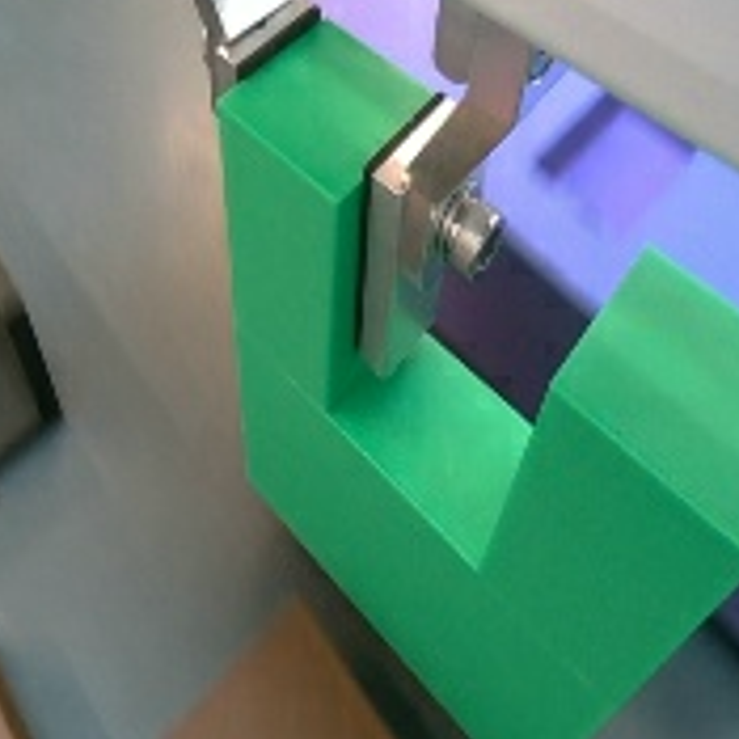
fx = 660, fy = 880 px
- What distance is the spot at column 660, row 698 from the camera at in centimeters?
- 20 cm
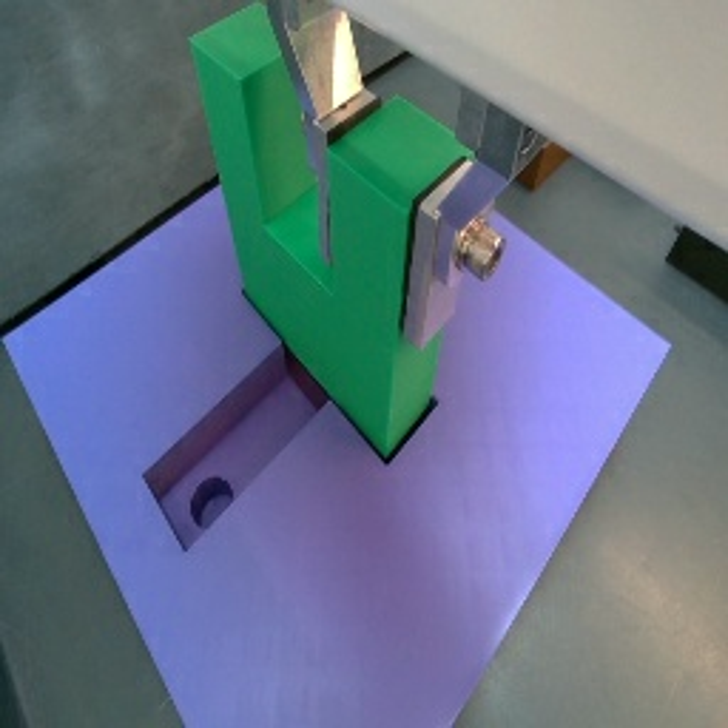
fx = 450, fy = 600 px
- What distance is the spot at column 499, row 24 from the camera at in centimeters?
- 6 cm
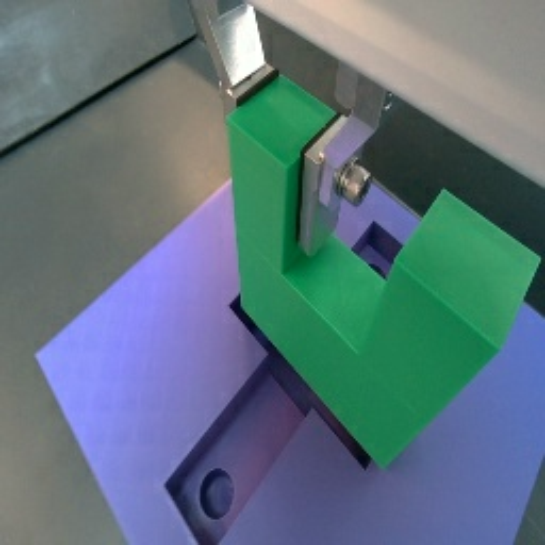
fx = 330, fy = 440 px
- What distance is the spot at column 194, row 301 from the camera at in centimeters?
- 21 cm
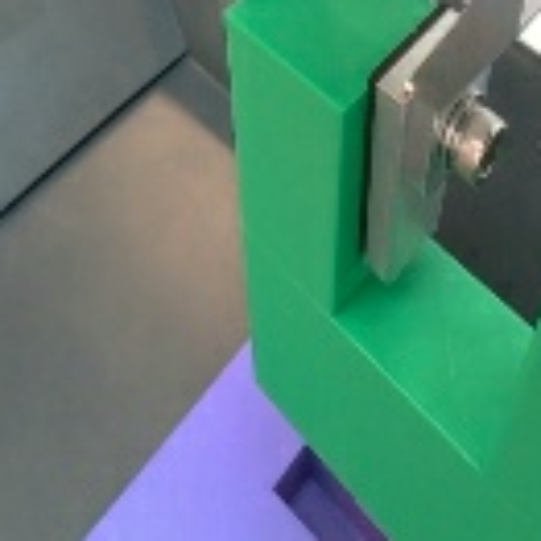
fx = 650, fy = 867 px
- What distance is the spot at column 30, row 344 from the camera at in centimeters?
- 48 cm
